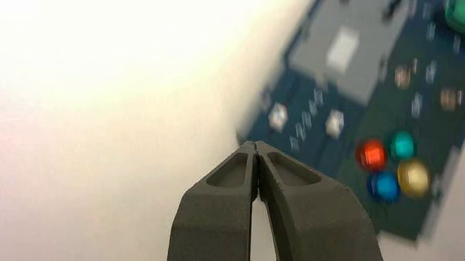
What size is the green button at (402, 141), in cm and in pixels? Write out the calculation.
True size ≈ 2.8 cm
Opposite edges: (402, 131), (402, 159)
Size in pixels = 159 − 131 = 28 px
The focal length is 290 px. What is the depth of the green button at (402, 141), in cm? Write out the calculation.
Depth = focal length × true size ÷ size in pixels = 290 × 2.8 ÷ 28 = 29.0 cm
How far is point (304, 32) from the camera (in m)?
0.339
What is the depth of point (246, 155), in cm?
11.7
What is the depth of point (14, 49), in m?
0.362
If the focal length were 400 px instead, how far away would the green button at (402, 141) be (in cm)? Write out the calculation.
Depth = focal length × true size ÷ size in pixels = 400 × 2.8 ÷ 28 = 40.0 cm
